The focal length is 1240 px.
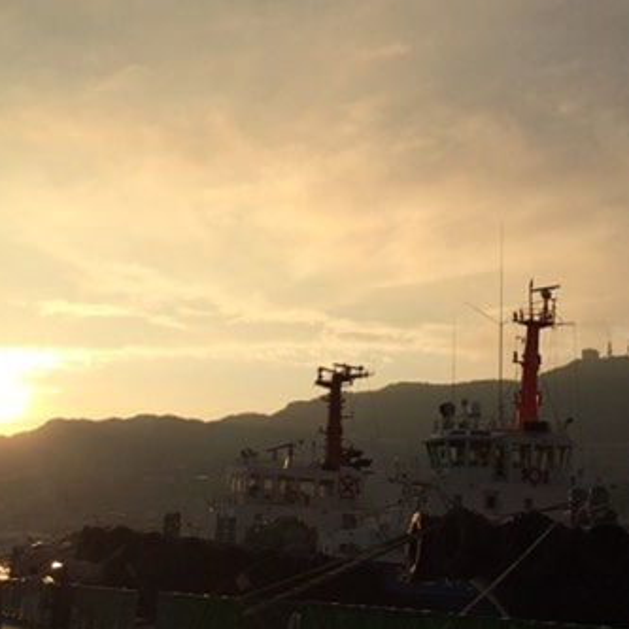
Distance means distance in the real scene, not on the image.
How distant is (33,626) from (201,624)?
10267 mm

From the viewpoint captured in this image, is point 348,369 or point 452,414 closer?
point 452,414

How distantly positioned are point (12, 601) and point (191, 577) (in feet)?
34.7

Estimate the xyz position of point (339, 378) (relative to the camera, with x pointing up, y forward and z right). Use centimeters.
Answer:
(-295, 5763, 117)

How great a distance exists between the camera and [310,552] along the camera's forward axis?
49488mm

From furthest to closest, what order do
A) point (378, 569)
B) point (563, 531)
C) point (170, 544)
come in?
1. point (170, 544)
2. point (378, 569)
3. point (563, 531)

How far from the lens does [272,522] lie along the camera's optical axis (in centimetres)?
5236

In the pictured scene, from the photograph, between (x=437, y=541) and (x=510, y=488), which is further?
(x=510, y=488)

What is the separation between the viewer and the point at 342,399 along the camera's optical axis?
5852cm

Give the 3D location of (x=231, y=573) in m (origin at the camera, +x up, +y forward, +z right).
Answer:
(-9.46, 46.78, -2.99)

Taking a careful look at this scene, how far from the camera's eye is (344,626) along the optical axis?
71.7ft

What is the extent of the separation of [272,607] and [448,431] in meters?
13.5

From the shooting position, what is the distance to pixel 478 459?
43.2 meters

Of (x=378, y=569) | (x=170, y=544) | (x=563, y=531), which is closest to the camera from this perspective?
(x=563, y=531)

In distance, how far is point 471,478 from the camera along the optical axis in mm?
42911

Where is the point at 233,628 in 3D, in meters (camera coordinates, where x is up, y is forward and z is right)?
(-5.66, 23.15, -1.44)

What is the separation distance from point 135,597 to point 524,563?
919 cm

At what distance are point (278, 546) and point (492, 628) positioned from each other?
33251mm

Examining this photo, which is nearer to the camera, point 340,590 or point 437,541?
point 437,541

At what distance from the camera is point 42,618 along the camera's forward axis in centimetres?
3348

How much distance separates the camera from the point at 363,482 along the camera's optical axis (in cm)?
5543

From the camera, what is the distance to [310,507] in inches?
2116

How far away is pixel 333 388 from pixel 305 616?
34191 millimetres
